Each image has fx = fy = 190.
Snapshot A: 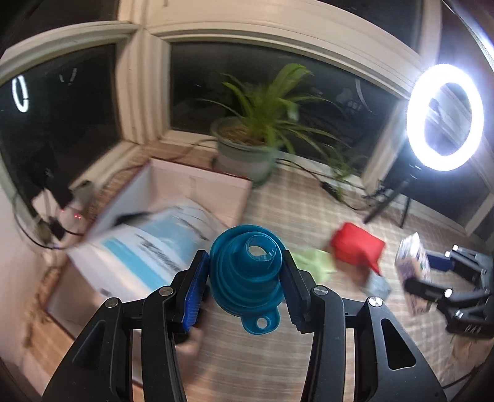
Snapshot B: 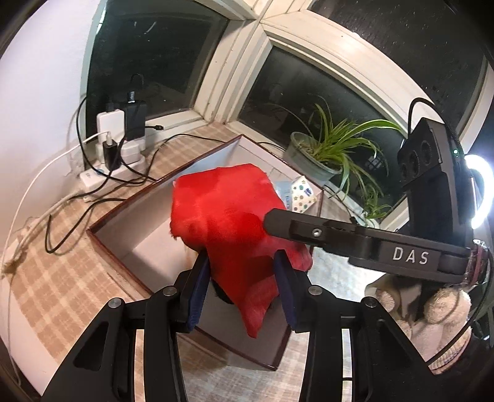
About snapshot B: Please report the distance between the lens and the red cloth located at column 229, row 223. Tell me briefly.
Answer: Looks like 0.116 metres.
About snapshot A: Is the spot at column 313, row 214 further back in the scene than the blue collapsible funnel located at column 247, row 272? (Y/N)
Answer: Y
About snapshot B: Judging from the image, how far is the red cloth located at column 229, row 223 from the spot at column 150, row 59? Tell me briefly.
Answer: Around 0.370 metres, point to point.
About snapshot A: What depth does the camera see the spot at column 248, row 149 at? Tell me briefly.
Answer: Maybe 0.338 metres.
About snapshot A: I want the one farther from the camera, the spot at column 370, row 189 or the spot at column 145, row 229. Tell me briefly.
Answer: Farther: the spot at column 370, row 189
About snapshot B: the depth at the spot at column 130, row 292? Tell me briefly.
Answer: About 0.153 metres from the camera.
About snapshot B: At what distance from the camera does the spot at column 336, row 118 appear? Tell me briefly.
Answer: Depth: 0.464 metres.
